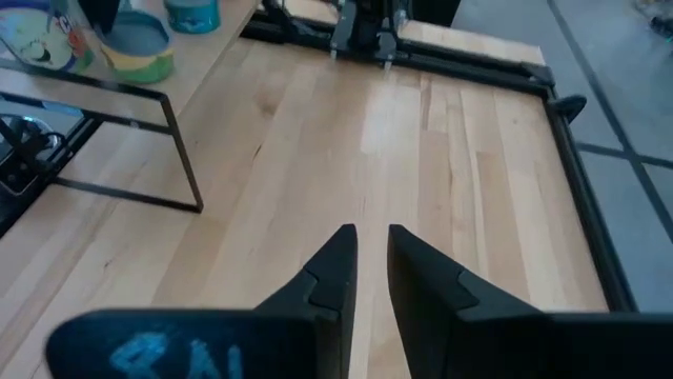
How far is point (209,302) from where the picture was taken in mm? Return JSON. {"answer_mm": 363}
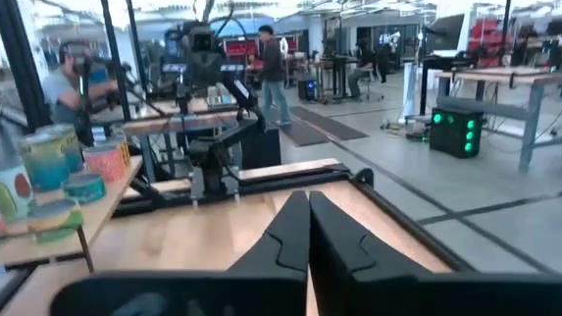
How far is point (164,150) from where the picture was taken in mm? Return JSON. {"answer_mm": 3128}
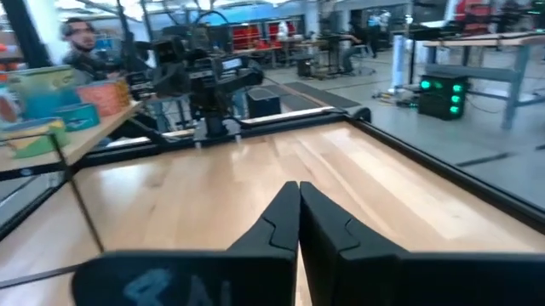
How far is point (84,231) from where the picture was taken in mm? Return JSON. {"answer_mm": 426}
